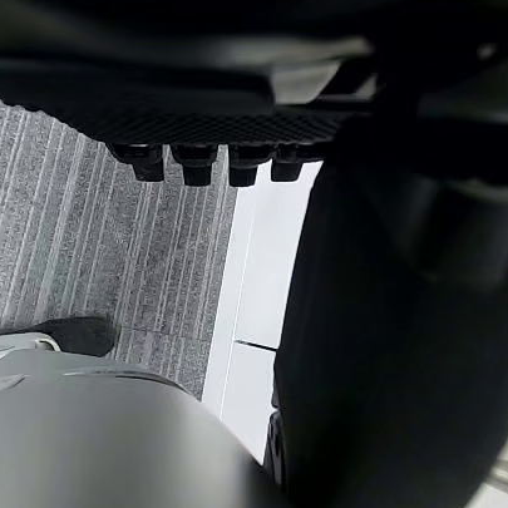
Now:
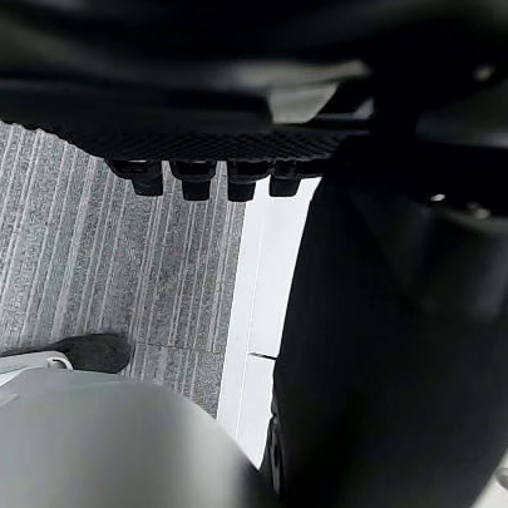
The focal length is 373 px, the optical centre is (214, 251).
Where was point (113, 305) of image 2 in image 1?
[99, 288]
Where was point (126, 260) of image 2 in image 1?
[113, 243]
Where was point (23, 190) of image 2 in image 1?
[8, 167]
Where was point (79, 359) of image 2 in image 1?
[63, 341]
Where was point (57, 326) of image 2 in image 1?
[40, 308]
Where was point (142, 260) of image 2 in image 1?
[130, 243]
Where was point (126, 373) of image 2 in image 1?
[110, 356]
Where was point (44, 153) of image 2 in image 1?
[31, 129]
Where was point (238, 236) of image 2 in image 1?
[229, 223]
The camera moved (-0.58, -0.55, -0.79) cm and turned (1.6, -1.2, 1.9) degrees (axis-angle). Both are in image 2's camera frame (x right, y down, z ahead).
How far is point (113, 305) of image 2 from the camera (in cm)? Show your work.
Same point in image 1: (99, 288)
Lens distortion: small
Without the rotation = (99, 288) rotated by (-1.6, 1.2, -1.9) degrees = (109, 302)
Shift in x = 109 - 113 = -4 px, too small to triangulate
Depth by eye ≈ 60.2 cm
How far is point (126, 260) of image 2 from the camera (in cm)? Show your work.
Same point in image 1: (113, 243)
Lens distortion: small
Without the rotation = (113, 243) rotated by (-1.6, 1.2, -1.9) degrees = (121, 257)
Shift in x = 121 - 126 = -5 px, too small to triangulate
Depth by eye ≈ 61.6 cm
